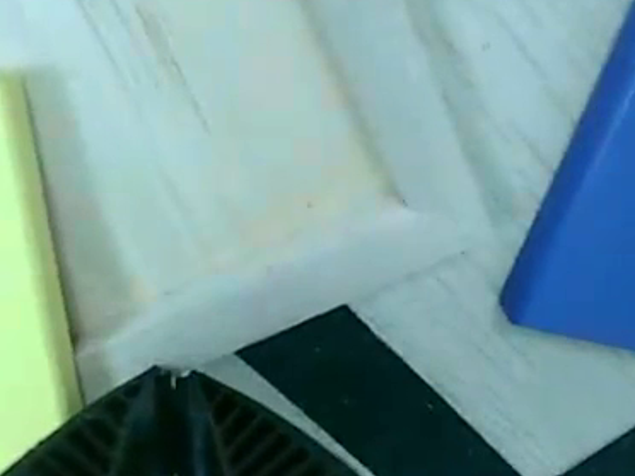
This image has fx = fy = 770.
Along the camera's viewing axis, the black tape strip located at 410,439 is 136 mm out.
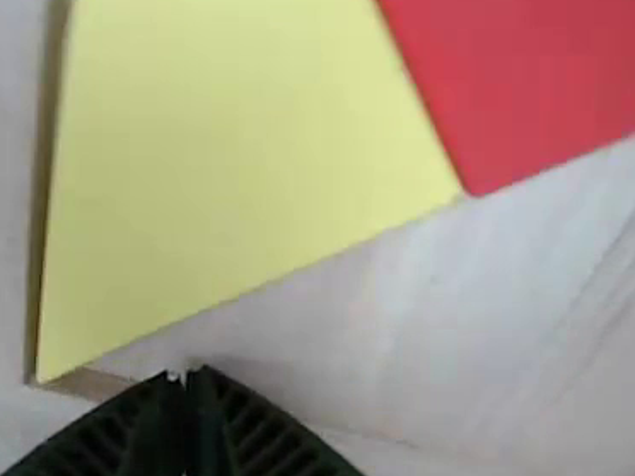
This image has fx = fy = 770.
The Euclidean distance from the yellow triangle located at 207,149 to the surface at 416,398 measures 53 mm.
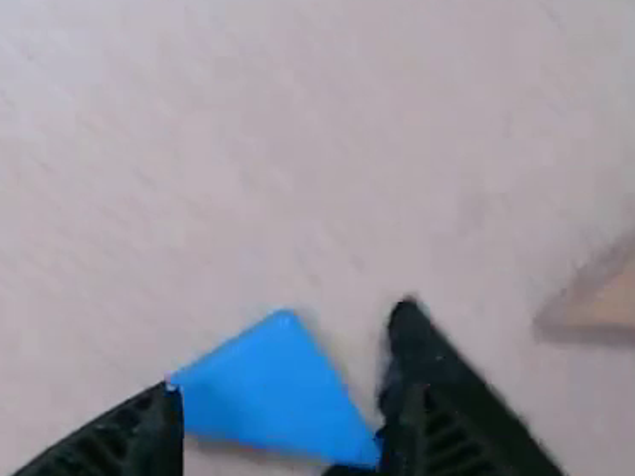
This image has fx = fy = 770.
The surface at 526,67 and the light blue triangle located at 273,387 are 75 mm apart.
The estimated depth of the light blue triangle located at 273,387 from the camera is 136 mm.
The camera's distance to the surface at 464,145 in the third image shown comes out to 149 mm.
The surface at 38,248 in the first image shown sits 111 mm from the camera.
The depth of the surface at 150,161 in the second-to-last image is 103 mm.
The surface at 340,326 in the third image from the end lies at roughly 126 mm from the camera.
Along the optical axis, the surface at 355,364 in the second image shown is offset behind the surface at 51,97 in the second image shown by 23 mm.
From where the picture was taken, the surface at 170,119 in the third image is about 136 mm away.
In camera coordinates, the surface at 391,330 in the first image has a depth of 127 mm.
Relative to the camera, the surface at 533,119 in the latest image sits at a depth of 152 mm.
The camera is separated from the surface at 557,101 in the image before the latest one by 97 mm.
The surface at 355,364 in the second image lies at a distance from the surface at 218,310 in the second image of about 23 mm.
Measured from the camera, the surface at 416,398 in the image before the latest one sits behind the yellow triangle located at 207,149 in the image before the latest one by 22 mm.
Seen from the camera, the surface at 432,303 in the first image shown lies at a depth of 125 mm.
